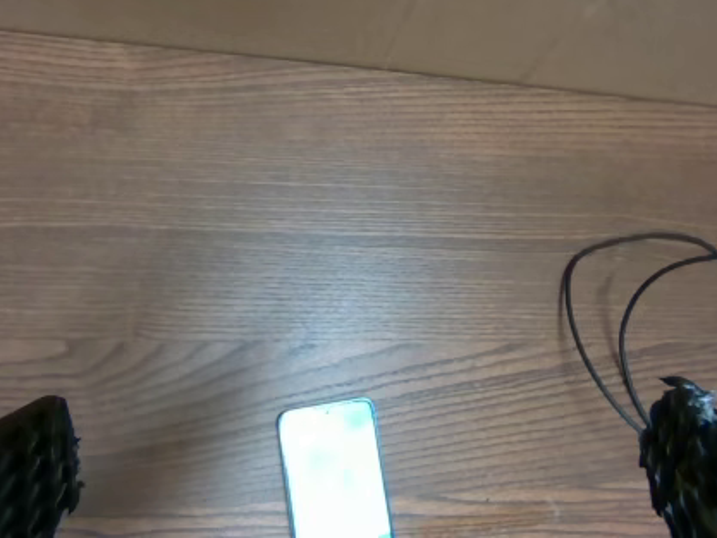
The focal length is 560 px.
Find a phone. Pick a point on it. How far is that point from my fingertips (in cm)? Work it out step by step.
Where the fingertips would meet: at (340, 427), depth ≈ 9.5 cm
Phone: at (337, 504), depth ≈ 42.2 cm
Forward = object depth - fingertip depth = 42.2 - 9.5 = 32.7 cm
Right of the fingertips ≈ -0.5 cm
Down from the fingertips ≈ 17.4 cm
Straight-line distance = √(forward² + right² + down²) = √(32.7² + (-0.5)² + 17.4²) = 37.0 cm
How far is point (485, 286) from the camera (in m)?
0.501
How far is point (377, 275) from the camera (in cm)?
48.1
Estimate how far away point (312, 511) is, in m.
0.417
